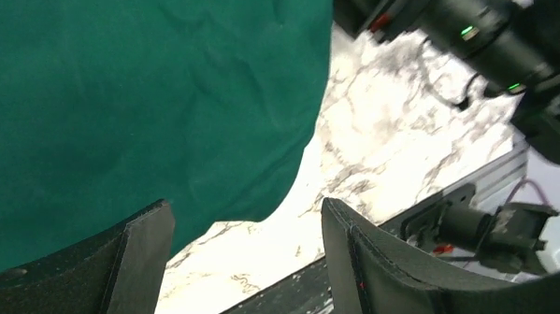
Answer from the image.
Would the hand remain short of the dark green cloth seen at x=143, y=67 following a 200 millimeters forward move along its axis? No
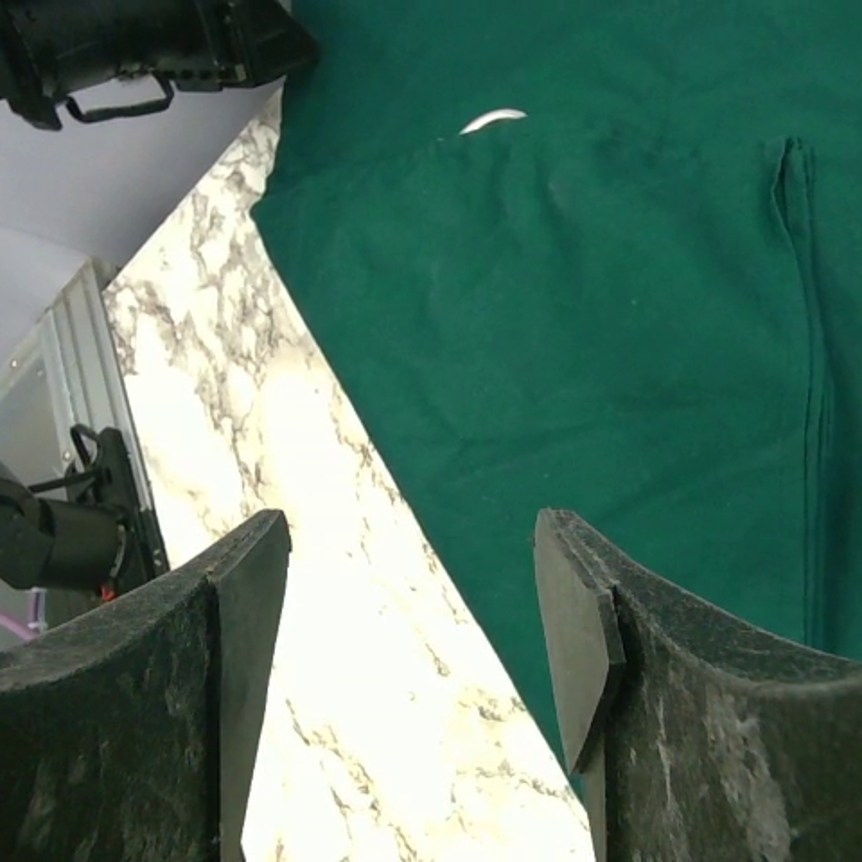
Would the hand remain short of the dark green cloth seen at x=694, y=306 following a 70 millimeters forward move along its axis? Yes
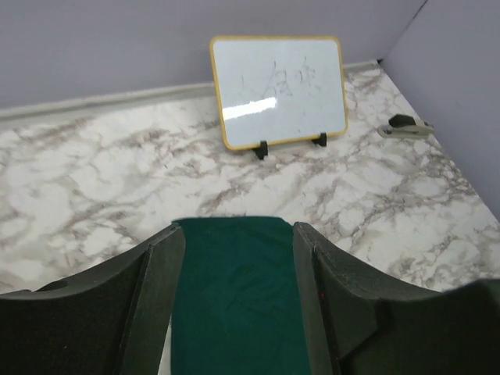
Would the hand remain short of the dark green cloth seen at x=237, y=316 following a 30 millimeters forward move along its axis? Yes
